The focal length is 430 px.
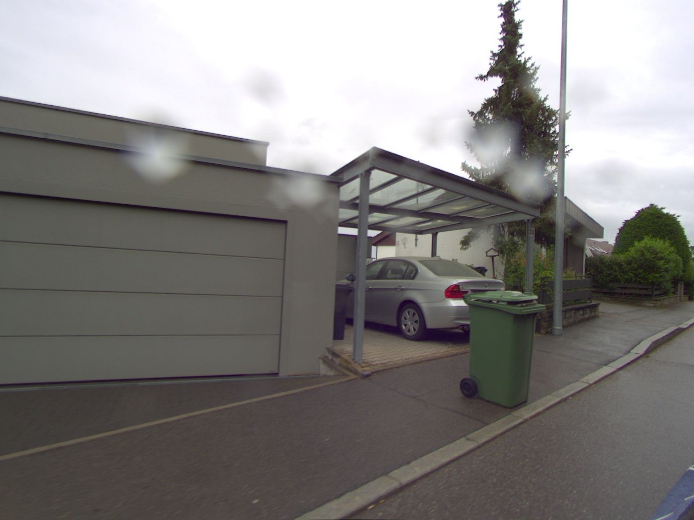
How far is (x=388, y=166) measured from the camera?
5.56m

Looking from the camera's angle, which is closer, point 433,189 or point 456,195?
point 433,189

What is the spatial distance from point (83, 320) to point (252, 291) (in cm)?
204

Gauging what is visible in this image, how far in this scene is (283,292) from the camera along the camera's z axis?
6.22 metres

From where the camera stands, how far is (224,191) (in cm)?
590

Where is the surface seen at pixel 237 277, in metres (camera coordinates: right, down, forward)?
(-1.52, 0.24, 5.97)

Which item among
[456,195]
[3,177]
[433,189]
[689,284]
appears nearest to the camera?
[3,177]

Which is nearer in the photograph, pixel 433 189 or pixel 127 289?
pixel 127 289

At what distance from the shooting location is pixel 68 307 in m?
5.27

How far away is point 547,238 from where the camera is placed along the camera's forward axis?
11496 millimetres

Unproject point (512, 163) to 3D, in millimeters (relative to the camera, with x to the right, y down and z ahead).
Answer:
(4346, -2447, 11165)

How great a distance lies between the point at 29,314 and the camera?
5.12 meters

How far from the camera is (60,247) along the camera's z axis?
5240mm

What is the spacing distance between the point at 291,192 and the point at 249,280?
53.3 inches

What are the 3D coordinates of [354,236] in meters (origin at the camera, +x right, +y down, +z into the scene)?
(0.19, -0.61, 11.68)

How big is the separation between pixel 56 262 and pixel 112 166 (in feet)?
4.21

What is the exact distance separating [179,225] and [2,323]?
2.19 meters

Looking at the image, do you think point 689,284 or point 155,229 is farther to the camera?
point 689,284

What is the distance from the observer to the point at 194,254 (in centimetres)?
579

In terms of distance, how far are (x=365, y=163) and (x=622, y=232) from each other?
22.3 m

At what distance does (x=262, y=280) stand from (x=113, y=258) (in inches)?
73.9

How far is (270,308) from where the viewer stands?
6138mm

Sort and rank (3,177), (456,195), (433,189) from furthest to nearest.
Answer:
(456,195), (433,189), (3,177)
